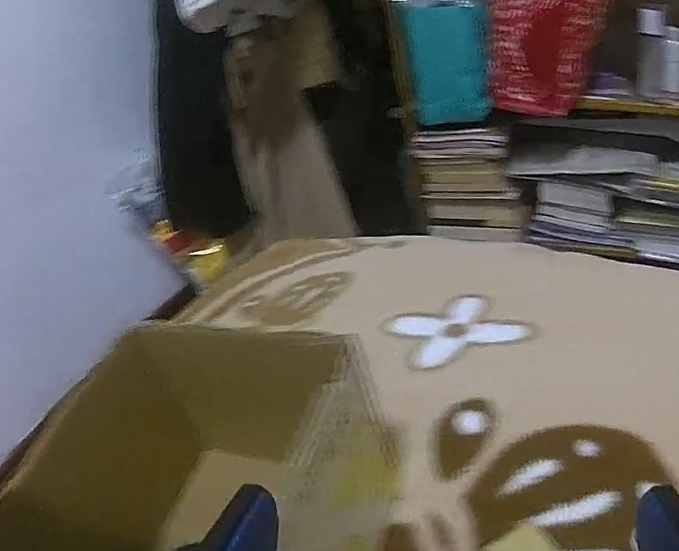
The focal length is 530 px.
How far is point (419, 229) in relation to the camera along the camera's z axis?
1217 millimetres

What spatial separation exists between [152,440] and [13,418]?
3.252 feet

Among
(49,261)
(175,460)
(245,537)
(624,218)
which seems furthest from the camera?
(49,261)

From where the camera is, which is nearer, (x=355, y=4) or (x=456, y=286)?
(x=456, y=286)

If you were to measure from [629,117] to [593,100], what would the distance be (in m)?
0.104

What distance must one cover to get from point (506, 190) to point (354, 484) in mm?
930

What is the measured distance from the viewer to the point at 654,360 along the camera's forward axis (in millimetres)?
304

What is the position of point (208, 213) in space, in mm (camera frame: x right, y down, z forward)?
(-287, -138, 1118)

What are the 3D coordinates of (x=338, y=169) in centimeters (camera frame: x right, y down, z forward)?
(-0.8, -23.3, 115.3)

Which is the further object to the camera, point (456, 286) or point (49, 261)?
point (49, 261)

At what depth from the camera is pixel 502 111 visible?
0.990 metres

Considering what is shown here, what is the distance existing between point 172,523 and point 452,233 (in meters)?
0.967

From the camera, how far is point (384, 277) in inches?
19.23

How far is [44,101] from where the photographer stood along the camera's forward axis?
3.251 ft

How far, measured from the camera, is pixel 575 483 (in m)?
0.246

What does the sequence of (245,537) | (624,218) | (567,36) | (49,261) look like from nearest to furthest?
(245,537) → (567,36) → (624,218) → (49,261)

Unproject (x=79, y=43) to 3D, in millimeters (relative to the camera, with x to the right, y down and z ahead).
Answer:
(-617, -535, 1020)

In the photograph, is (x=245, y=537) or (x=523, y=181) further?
(x=523, y=181)

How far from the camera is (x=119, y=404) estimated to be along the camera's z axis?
0.891ft

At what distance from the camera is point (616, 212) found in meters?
0.980

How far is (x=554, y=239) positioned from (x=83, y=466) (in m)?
1.015

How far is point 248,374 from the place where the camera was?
10.45 inches

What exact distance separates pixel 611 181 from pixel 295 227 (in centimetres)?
69.2
